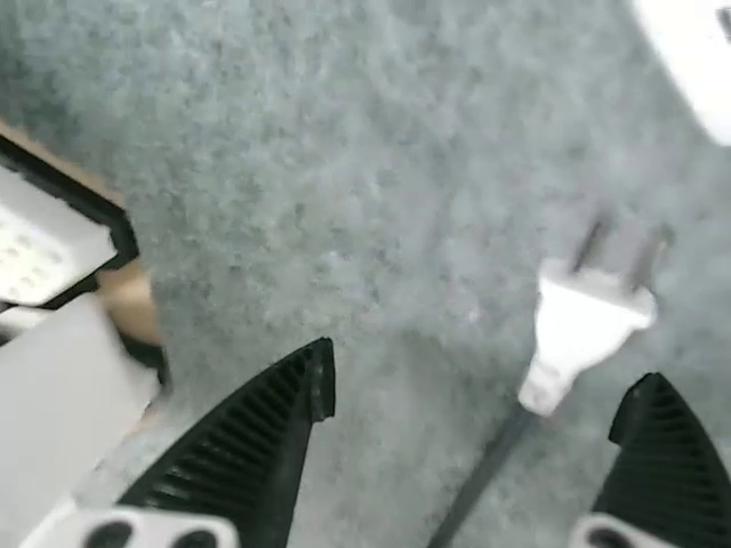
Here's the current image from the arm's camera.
Based on this photo, what's the distance between the spot at x=356, y=225 and the spot at x=279, y=45 (cm)?

Approximately 4.6 cm.

How far do you reckon the spot at x=159, y=48 is from the spot at x=621, y=343 (cm)?

Approximately 13.4 cm.

How far into the scene is the spot at x=356, y=225, counting from the camera (cm)?

Approximately 13.3 cm.

What's the distance from my viewpoint to the spot at x=621, y=343 (cm)?

Approximately 12.5 cm.

Quick one: depth of the spot at x=647, y=195 (cm)?

Approximately 10.9 cm.

For this image, determine the depth of the spot at x=238, y=111. (Unit: cm)

Approximately 12.8 cm.

What distance is the spot at x=159, y=48 from the camera at (cm)?

Approximately 12.7 cm.

Is the spot at x=18, y=114 at a shallower depth than the spot at x=279, y=45?

No.

